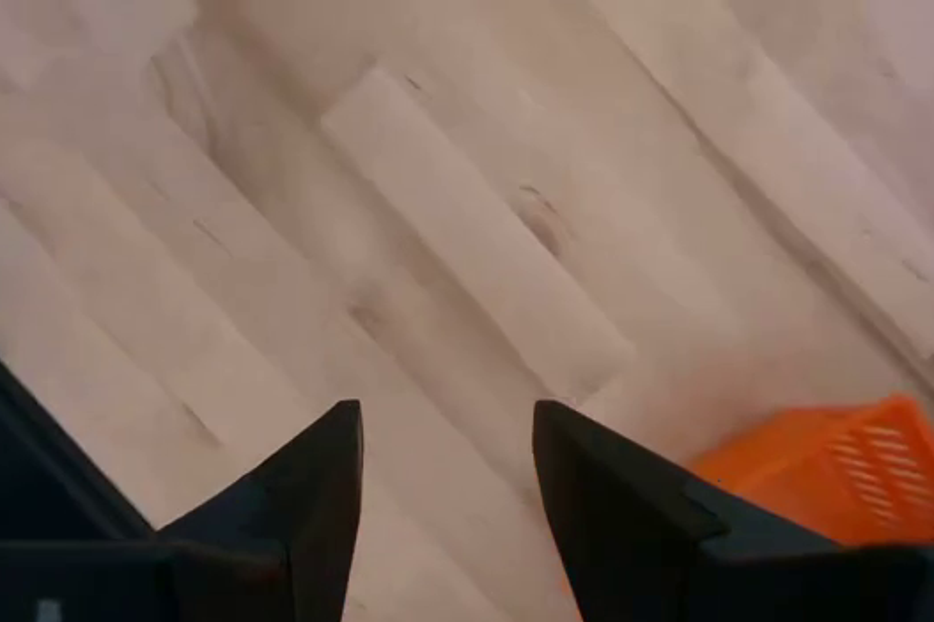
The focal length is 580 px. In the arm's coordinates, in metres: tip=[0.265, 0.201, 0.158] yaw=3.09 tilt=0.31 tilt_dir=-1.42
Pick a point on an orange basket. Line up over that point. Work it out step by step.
Orange basket: pixel (844, 468)
Spot straight below the gripper: (450, 342)
Error right in the picture ≈ 0.171 m
Error up in the picture ≈ -0.050 m
Picture right, in the arm's axes = (cos(yaw), sin(yaw)) = (cos(3.09), sin(3.09)) = (-0.999, 0.052)
Picture up, in the arm's axes = (-sin(yaw), cos(yaw)) = (-0.052, -0.999)
Move = error right × picture right + error up × picture up = 0.171 × (-0.999, 0.052) + (-0.050) × (-0.052, -0.999) = (-0.168, 0.059) m
Target = tip + move = (0.265, 0.201) + (-0.168, 0.059) = (0.097, 0.260) m
Length of the move = √((-0.168)² + 0.059²) = 0.178 m
Lined up to begin with (within 0.02 m)? 0.178 ≥ 0.02, so no
